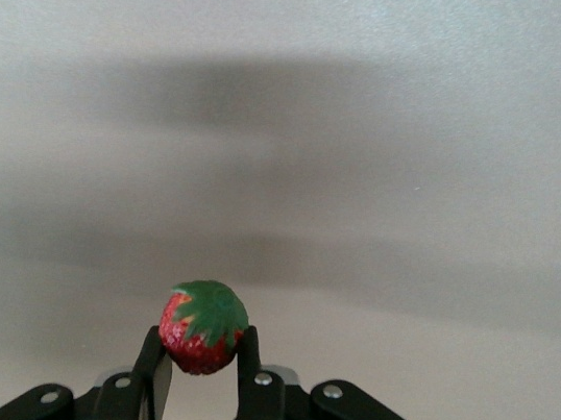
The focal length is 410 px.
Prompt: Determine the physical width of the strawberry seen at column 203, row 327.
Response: 2.8 centimeters

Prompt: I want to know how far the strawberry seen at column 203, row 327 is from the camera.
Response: 13.7 centimeters

